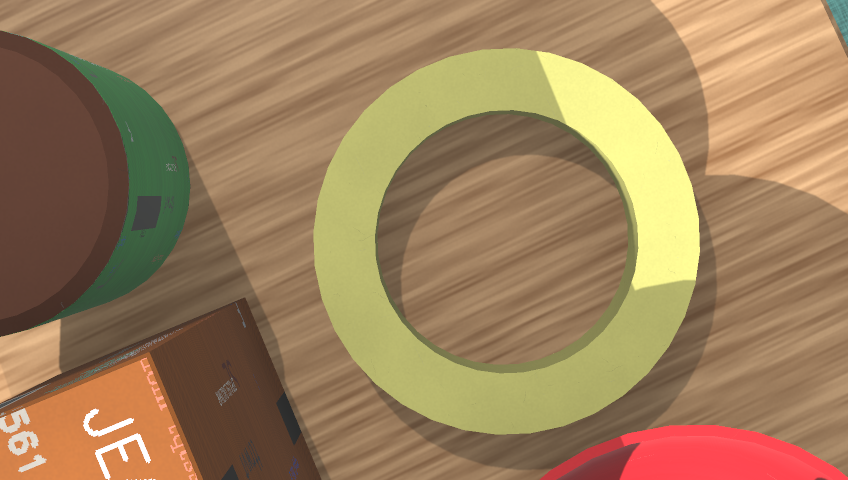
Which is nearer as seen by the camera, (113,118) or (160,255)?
(113,118)

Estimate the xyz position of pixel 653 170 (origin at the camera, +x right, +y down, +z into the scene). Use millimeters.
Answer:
(66, -20, 472)

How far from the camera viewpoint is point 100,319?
49.8 centimetres

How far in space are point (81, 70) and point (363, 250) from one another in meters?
0.111

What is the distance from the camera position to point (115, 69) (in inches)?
19.51

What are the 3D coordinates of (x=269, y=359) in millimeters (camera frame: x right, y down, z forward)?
(-46, 36, 492)

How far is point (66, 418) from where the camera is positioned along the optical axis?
1.062 ft

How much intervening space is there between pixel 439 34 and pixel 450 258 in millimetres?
68

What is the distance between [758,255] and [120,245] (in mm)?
201

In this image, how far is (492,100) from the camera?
1.547 ft

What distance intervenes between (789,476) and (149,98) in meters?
0.214

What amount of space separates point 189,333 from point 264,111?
0.134 m

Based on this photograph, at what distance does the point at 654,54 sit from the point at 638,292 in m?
0.075

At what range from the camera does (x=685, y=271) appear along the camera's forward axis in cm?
47.3

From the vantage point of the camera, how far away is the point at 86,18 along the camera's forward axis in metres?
0.495

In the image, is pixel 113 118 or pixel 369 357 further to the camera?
pixel 369 357

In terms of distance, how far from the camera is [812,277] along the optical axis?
0.497 metres

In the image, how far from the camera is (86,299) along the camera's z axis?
40.6 cm

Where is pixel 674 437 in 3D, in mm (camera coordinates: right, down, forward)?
(69, 55, 455)

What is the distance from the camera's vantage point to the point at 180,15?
1.624 feet
